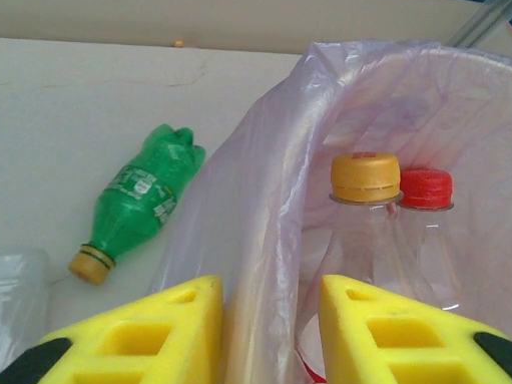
If only a small patch of counter is free, is the green bottle at pixel (136, 204) the worse one to put there rather than the yellow cap at pixel (363, 176)?
=> yes
Which would you need a bigger bag to carry, the yellow cap at pixel (363, 176) or the green bottle at pixel (136, 204)?
=> the green bottle
Suppose both were swapped for identical balls at the same spots. Which ball would appear tinier, the green bottle at pixel (136, 204) or the yellow cap at pixel (363, 176)?
=> the green bottle
If I crop a thin strip at a time from the right side, which of the yellow-capped bottle at pixel (368, 250) or the green bottle at pixel (136, 204) stays in the picture longer?
=> the green bottle
Moving the yellow-capped bottle at pixel (368, 250) the least distance sideways to touch a side border, which border, left or right, would it touch?
=> right
To push the yellow cap at pixel (363, 176) toward the green bottle at pixel (136, 204), should I put my hand on the right or left side of the yellow cap at pixel (363, 176), as seen from the camera?
=> right
